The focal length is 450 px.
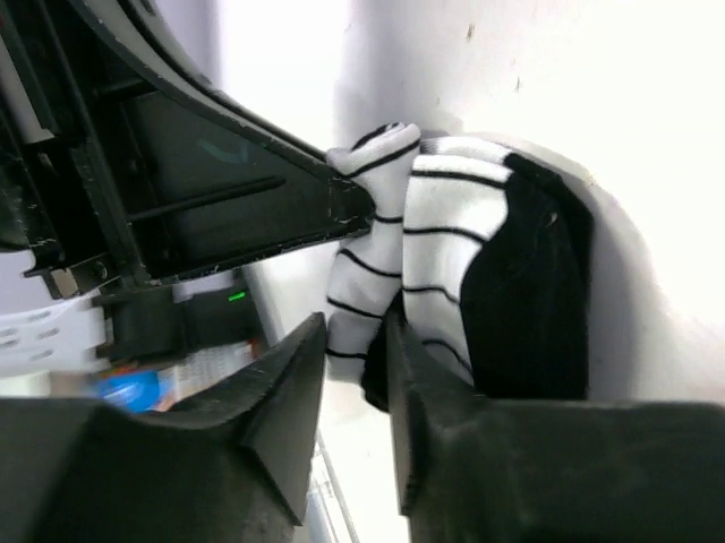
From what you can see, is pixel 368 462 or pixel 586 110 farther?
pixel 368 462

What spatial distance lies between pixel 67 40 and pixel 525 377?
0.496 ft

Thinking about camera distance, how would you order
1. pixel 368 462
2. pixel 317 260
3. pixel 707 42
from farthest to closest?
pixel 317 260, pixel 368 462, pixel 707 42

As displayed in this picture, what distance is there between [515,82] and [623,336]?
64 mm

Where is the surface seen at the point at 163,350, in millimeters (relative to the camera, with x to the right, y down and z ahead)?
(-193, 75, 411)

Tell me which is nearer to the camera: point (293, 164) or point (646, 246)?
point (646, 246)

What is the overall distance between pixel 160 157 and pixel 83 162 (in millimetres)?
22

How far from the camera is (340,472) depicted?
0.284m

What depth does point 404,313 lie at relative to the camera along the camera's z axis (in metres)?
0.141

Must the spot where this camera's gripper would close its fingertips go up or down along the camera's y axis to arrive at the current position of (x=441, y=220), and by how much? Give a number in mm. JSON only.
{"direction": "up", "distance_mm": 32}

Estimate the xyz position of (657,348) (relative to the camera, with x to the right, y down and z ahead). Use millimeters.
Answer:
(55, 15, 85)

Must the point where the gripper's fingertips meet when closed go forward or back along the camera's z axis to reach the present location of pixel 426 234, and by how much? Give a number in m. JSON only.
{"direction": "back", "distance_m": 0.025}

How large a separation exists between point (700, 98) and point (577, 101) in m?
0.025

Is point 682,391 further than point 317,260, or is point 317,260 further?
point 317,260

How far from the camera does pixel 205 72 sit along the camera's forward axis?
589 millimetres

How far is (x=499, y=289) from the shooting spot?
0.338ft

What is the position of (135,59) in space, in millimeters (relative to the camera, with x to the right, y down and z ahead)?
(-67, -60, 125)

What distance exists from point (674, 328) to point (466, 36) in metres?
0.091

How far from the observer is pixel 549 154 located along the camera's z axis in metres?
0.102

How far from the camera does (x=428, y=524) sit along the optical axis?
63mm

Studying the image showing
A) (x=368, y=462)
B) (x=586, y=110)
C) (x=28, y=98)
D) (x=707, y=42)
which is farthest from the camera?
(x=368, y=462)

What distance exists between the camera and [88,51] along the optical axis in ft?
0.426

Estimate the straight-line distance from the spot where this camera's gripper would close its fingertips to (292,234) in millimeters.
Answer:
37

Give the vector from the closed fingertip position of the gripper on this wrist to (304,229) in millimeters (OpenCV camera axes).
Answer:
(-17, -32, 1)

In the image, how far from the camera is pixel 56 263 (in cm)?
12.9

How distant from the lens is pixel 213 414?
6.8 centimetres
